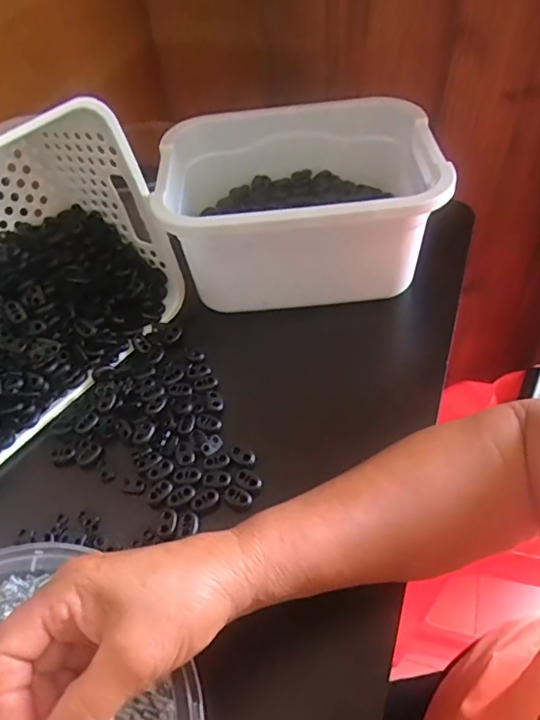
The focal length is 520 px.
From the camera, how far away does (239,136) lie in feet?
1.78

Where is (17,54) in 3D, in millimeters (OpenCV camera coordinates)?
(-311, -377, 647)

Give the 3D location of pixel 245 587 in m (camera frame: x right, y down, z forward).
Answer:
(-0.012, 0.115, 0.266)

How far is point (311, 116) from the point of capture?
51.9cm

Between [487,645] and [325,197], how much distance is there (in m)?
0.43

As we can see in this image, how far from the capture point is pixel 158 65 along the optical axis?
931 millimetres

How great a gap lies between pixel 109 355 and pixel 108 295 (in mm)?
57

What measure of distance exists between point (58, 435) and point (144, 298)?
5.93 inches

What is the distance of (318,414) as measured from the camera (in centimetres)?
48.3

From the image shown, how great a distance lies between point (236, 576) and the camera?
26.5cm

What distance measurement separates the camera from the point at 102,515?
1.289 feet

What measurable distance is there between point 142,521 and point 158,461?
0.05 m

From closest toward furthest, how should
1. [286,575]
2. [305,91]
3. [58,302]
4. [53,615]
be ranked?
[53,615]
[286,575]
[58,302]
[305,91]

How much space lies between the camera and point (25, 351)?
1.481ft

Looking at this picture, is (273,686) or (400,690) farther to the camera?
(400,690)

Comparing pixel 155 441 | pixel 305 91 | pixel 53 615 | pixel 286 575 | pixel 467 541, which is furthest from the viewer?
pixel 305 91

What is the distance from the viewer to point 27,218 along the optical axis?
0.50m

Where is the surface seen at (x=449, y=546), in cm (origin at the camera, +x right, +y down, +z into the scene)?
(10.4, 10.8, 30.3)

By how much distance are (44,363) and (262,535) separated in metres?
0.27

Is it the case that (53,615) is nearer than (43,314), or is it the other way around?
(53,615)

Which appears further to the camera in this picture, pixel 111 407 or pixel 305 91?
pixel 305 91

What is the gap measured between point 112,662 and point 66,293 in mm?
335

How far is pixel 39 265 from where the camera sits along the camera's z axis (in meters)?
0.48
